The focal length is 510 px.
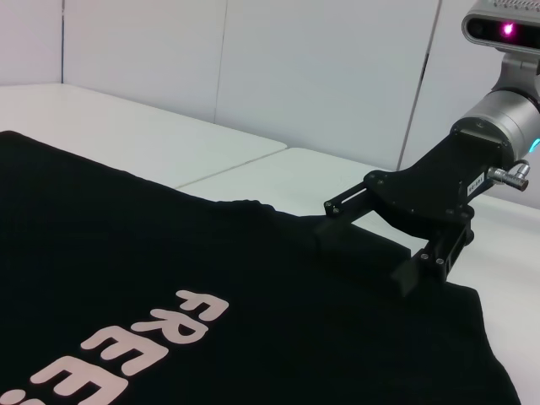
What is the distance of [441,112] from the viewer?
84.0cm

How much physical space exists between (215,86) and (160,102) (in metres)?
0.13

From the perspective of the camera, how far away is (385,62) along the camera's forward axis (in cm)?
85.5

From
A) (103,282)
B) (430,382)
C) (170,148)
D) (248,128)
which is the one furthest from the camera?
(248,128)

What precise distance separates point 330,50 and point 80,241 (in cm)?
58.4

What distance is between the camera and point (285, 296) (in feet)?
1.40

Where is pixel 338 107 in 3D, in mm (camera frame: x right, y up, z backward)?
(131, 173, -907)

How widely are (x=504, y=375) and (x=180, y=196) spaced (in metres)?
0.38

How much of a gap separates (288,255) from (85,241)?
188 millimetres

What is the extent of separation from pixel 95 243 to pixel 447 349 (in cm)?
31.1

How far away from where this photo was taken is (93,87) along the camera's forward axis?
1.11 meters

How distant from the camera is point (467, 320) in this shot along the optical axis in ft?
1.39

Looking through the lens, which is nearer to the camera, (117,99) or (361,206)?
(361,206)

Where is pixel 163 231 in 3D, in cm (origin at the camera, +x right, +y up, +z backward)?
(-10.1, -2.6, -51.3)

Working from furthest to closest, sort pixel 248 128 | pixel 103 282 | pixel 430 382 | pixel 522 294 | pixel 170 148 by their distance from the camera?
pixel 248 128, pixel 170 148, pixel 522 294, pixel 103 282, pixel 430 382

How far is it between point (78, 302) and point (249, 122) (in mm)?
658

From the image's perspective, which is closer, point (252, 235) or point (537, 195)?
point (252, 235)

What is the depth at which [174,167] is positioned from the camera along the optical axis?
0.72m

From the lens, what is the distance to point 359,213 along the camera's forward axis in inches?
17.69

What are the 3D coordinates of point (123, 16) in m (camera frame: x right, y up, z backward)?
(-0.279, 0.377, -1.032)

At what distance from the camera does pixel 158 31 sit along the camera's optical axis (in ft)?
3.32

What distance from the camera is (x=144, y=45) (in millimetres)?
1033

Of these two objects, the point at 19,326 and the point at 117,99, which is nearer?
the point at 19,326
